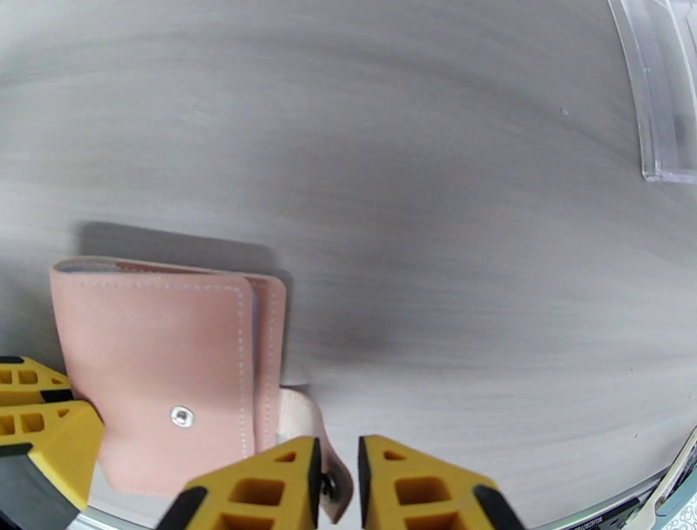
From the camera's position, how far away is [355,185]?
0.11 m

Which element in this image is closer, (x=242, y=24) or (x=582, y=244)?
(x=242, y=24)

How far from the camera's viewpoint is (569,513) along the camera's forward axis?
0.609 ft

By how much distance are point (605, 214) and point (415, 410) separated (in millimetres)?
111

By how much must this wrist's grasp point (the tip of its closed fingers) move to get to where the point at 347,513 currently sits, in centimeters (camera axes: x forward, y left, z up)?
(5.9, 0.2, -6.9)

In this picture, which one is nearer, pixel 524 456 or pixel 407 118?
pixel 407 118

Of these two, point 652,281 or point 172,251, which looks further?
point 652,281

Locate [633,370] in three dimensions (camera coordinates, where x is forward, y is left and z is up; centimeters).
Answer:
(14.7, -16.0, -5.6)

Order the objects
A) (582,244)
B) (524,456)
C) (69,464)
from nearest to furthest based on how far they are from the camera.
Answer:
(69,464) → (582,244) → (524,456)

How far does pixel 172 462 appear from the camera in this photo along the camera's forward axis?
11.5 centimetres

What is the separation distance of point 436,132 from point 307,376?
3.57 inches

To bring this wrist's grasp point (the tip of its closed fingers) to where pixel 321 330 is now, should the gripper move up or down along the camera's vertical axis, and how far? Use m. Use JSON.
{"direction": "up", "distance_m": 0.029}

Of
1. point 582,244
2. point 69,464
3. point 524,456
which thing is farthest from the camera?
point 524,456

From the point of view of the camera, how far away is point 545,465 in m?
0.16

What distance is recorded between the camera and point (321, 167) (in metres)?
0.10

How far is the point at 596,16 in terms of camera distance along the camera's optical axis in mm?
93

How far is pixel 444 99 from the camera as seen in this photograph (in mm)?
102

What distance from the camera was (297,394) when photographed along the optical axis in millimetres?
122

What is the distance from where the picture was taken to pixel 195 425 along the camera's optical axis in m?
0.11

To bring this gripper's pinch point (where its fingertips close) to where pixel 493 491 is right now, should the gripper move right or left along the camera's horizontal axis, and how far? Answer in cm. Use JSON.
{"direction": "right", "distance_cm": 2.8}

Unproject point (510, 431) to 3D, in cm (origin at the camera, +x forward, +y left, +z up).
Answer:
(14.3, -7.6, -7.4)

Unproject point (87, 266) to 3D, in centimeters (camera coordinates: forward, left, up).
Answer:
(9.5, 8.4, 0.1)

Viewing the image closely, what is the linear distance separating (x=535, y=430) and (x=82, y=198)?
0.21m

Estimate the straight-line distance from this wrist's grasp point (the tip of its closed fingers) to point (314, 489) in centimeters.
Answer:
1.9

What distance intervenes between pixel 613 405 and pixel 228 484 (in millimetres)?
201

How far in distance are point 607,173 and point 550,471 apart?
0.16 m

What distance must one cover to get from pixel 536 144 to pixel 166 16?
0.13 meters
